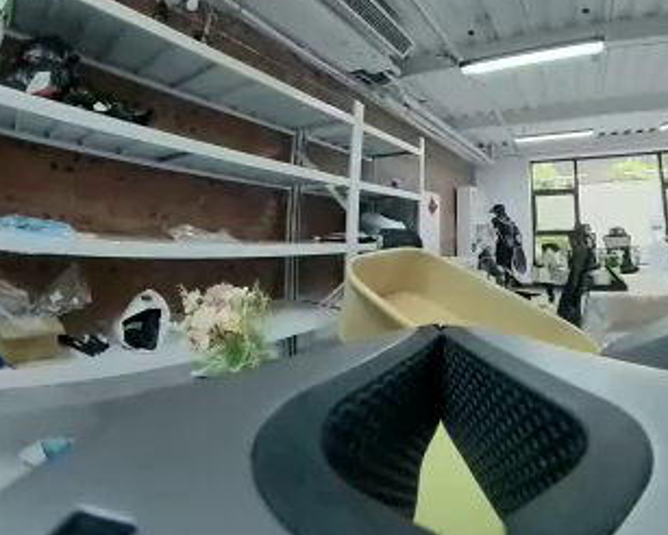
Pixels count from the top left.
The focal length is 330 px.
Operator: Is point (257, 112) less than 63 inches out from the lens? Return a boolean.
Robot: False
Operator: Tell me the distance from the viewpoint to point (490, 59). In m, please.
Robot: 2.162 metres.
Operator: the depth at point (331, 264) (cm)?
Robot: 315.9 centimetres.
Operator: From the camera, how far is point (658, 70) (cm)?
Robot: 216.5 centimetres.
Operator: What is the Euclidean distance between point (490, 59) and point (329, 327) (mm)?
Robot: 2802 millimetres.
